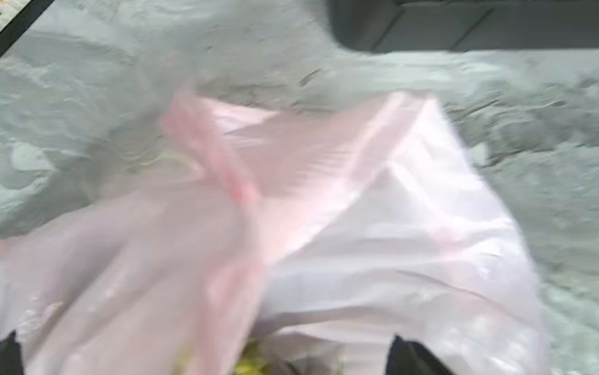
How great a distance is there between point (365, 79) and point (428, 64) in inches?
2.38

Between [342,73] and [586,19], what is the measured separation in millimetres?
185

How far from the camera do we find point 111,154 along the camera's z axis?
0.34 metres

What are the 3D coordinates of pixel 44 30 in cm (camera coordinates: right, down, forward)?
(-21.5, -12.3, 34.8)

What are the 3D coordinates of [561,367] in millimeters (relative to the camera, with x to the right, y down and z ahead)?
(172, 110, 384)

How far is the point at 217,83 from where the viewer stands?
1.226 ft

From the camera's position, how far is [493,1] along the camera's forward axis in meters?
0.33

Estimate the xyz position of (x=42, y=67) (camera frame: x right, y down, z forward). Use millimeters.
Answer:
(-211, -90, 340)

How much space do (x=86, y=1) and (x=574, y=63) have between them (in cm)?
43.9

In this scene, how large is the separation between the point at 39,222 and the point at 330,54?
0.27 metres

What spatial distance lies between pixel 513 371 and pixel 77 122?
316mm

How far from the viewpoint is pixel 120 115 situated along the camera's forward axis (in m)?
0.35

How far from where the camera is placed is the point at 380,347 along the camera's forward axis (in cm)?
27.2

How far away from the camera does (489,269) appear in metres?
0.30

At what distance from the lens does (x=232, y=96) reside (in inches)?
14.73

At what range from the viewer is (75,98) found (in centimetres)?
34.1

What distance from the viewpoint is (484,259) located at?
0.976 feet
